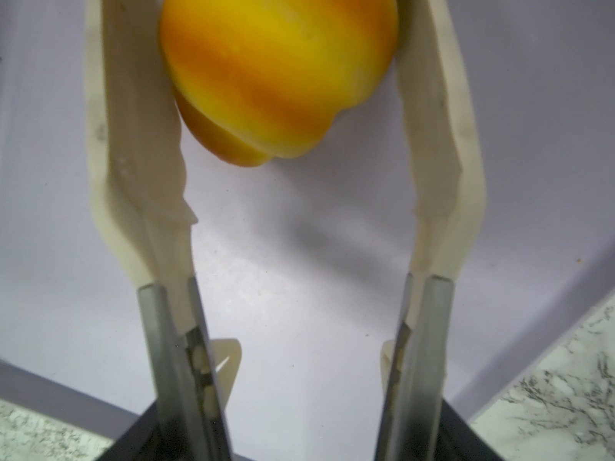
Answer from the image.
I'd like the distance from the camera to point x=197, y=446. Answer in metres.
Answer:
0.066m
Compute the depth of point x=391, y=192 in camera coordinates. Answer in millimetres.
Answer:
113mm
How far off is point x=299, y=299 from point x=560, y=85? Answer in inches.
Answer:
5.3in
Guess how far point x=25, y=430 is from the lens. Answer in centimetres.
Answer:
17.2cm
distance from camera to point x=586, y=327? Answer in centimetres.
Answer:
14.5cm
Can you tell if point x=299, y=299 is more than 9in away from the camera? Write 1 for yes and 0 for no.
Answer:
0
